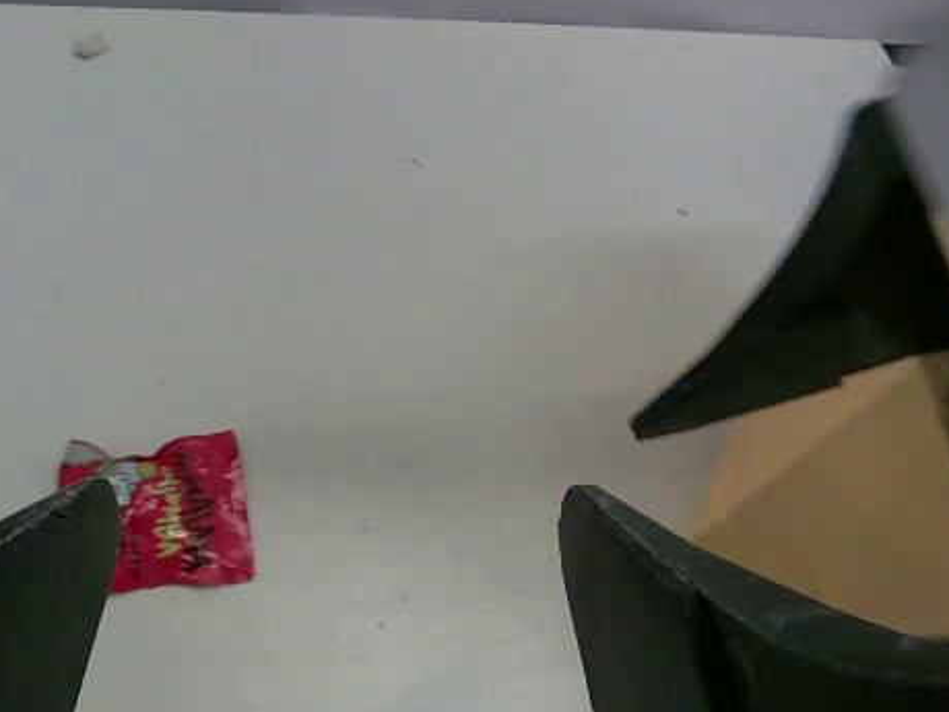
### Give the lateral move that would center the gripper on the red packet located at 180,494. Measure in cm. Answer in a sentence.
The lateral shift required before the jaws line up with the red packet located at 180,494 is 9.6 cm to the left.

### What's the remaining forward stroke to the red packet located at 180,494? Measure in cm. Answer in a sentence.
Ignoring sideways offset, the red packet located at 180,494 is ahead of the fingertips along the tool axis by 16.3 cm.

